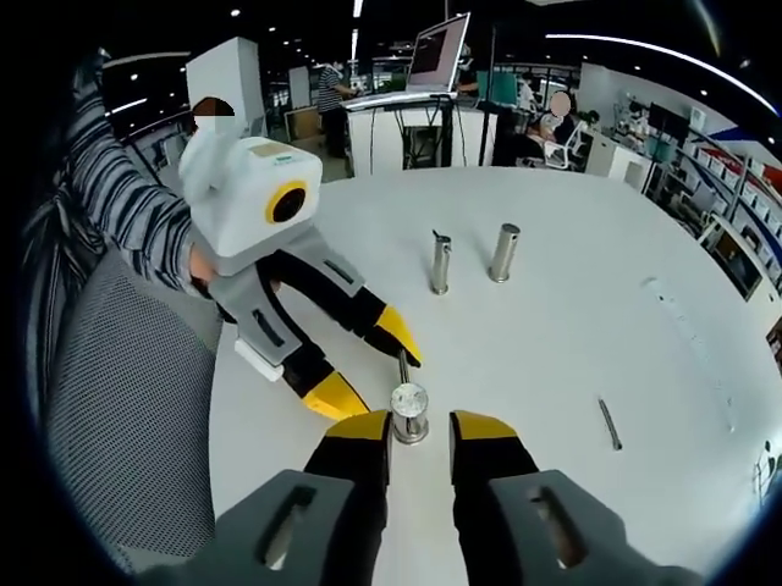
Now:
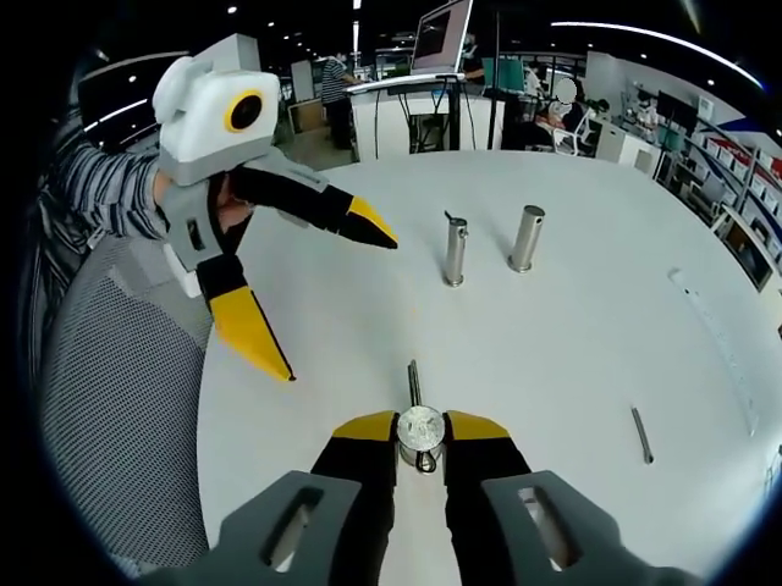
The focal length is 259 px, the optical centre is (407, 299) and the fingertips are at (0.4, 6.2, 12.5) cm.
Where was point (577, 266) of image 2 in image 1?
[552, 276]
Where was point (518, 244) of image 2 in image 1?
[496, 258]
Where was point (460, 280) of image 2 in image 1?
[445, 289]
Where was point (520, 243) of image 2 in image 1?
[498, 257]
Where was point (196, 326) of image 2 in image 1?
[207, 332]
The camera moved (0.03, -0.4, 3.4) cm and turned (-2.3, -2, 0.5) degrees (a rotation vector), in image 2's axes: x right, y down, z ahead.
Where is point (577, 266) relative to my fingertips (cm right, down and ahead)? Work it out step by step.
Match in image 1: (552, 276)
Lens distortion: too large to triangulate
Depth by eye ≈ 23.6 cm
Right of the camera ≈ 18.4 cm
Down from the camera ≈ -3.5 cm
From the fingertips = (right, down, depth) − fingertips = (18.4, -3.5, 23.6) − (0.4, 6.2, 12.5) = (18.0, -9.7, 11.1) cm
Between the fingers? no
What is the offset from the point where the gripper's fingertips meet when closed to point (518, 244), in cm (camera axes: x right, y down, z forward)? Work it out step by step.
Match in image 1: (496, 258)
Lens distortion: too large to triangulate
Depth by eye ≈ 21.9 cm
Right of the camera ≈ 10.2 cm
Down from the camera ≈ -5.0 cm
From the fingertips = (right, down, depth) − fingertips = (10.2, -5.0, 21.9) − (0.4, 6.2, 12.5) = (9.8, -11.2, 9.4) cm
Between the fingers? no
